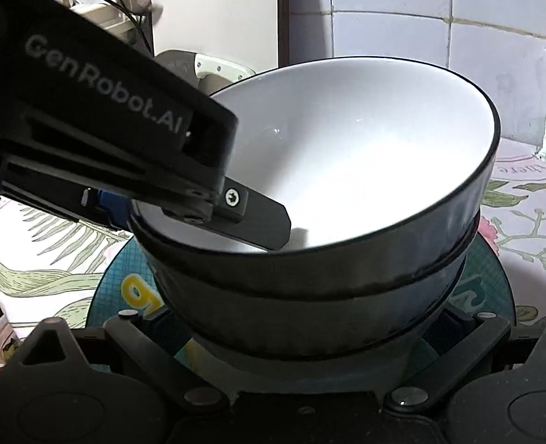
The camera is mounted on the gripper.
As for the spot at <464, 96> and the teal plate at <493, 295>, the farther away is the teal plate at <493, 295>.
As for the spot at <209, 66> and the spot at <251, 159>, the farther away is the spot at <209, 66>.
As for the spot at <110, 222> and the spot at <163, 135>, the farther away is the spot at <110, 222>.
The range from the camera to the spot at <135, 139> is 2.3 inches.
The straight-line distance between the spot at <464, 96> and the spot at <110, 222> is 5.7 inches.
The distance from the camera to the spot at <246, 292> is 2.6 inches.
